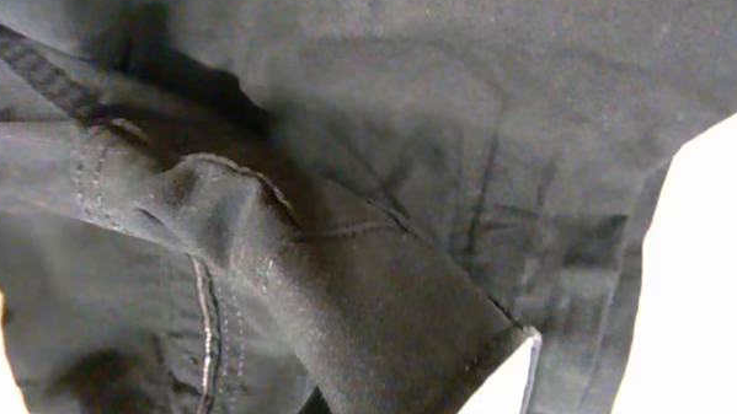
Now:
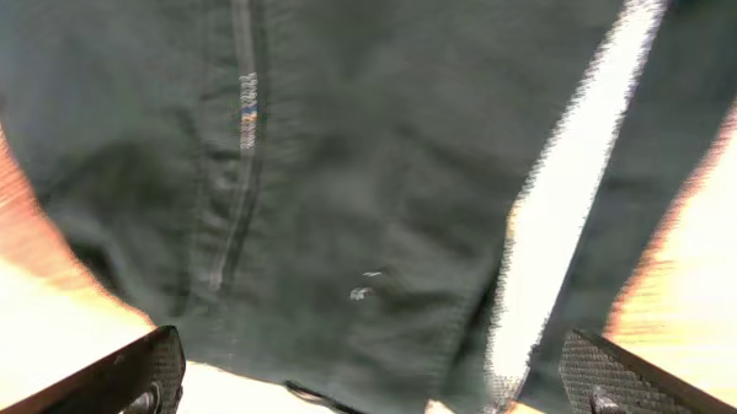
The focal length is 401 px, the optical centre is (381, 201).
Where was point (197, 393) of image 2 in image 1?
out of view
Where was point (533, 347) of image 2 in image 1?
out of view
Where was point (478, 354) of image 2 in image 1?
out of view
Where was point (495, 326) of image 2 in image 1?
out of view
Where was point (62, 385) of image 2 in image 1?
on the gripper
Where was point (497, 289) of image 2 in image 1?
out of view
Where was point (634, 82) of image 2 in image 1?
out of view
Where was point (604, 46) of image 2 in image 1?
out of view
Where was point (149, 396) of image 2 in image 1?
on the gripper
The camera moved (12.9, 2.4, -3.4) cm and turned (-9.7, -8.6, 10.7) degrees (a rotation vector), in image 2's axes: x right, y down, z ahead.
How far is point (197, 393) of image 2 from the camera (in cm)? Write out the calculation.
Same point in image 1: out of view, so can't triangulate
Depth by eye ≈ 35.2 cm
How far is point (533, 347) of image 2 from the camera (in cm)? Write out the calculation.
Same point in image 1: out of view, so can't triangulate
Depth by eye ≈ 19.0 cm
